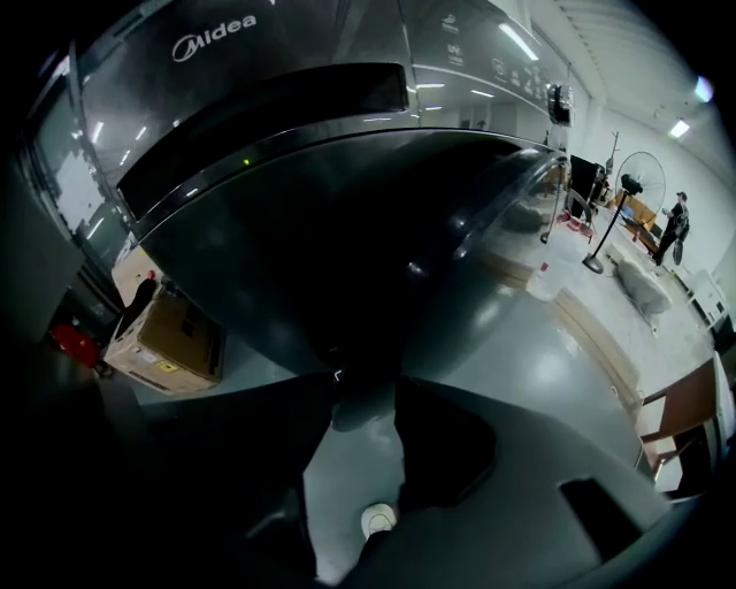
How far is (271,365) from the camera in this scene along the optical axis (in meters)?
0.726

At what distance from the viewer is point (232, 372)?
705 mm

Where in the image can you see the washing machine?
[344, 194]

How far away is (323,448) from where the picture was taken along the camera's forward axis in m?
0.495

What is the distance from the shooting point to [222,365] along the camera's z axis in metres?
0.728

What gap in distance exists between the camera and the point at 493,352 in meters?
0.638

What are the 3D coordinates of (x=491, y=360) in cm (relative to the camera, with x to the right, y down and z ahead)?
(51.7, 29.6, 61.4)

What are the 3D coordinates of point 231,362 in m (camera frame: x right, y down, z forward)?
(-0.730, 0.383, 0.738)

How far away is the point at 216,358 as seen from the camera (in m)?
0.713

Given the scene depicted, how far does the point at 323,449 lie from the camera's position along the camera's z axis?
0.493m

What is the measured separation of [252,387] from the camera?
66.0 cm
